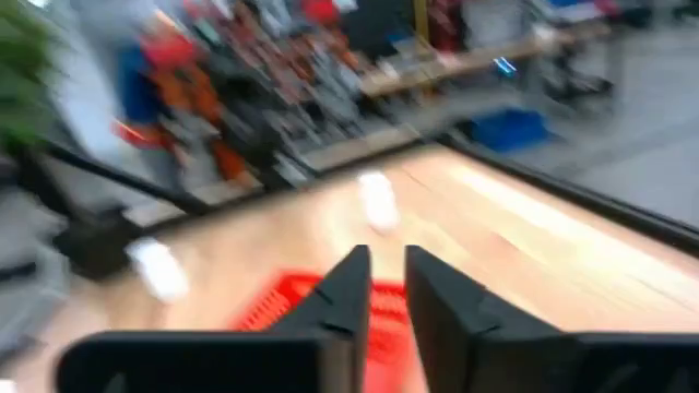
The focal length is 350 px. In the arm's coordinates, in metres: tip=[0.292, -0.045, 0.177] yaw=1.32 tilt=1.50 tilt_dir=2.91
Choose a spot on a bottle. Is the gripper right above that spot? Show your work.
Bottle: at (377, 195)
Going straight down, the gripper lands: below the picture
Gap right in the picture ~ -0.006 m
Gap up in the picture ~ 0.347 m
Picture right, in the arm's axes = (cos(yaw), sin(yaw)) = (cos(1.32), sin(1.32)) = (0.248, 0.969)
Picture up, in the arm's axes = (-sin(yaw), cos(yaw)) = (-0.969, 0.248)
Move = gap right * picture right + gap up * picture up = -0.006 * (0.248, 0.969) + 0.347 * (-0.969, 0.248) = (-0.338, 0.080) m
Target = tip + move = (0.292, -0.045) + (-0.338, 0.080) = (-0.046, 0.035) m
Length of the move = sqrt((-0.338)**2 + 0.080**2) = 0.347 m
Lined up (within 0.02 m)? 0.347 >= 0.02, so no
